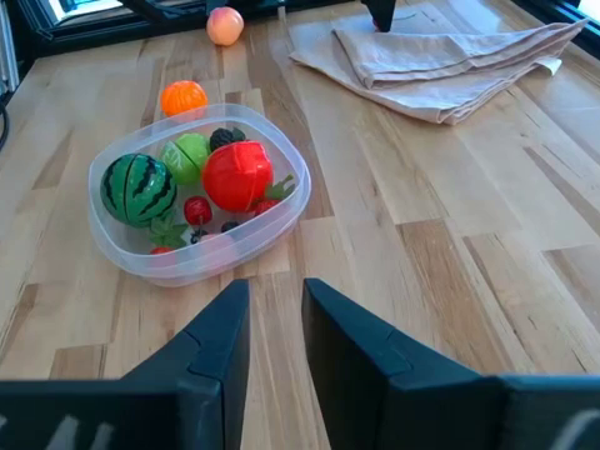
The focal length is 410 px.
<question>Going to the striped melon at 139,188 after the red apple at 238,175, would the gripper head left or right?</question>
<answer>left</answer>
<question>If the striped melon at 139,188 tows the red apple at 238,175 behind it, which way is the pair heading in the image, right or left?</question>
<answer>left</answer>
